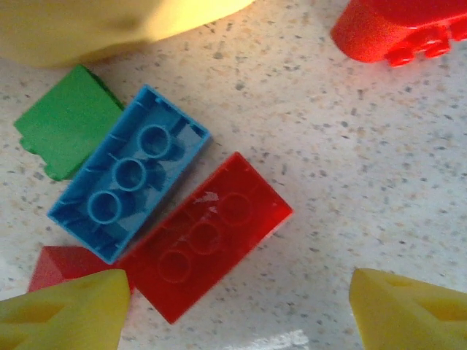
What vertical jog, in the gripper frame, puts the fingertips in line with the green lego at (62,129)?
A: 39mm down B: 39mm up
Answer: B
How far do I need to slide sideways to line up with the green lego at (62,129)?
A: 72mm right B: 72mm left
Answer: B
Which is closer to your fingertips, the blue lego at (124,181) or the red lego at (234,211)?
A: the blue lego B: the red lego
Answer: B
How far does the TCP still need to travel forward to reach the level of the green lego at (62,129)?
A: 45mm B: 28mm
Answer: A
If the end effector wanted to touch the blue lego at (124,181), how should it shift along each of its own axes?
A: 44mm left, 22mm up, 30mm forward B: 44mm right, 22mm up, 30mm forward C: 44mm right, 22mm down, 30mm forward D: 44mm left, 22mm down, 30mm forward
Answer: A
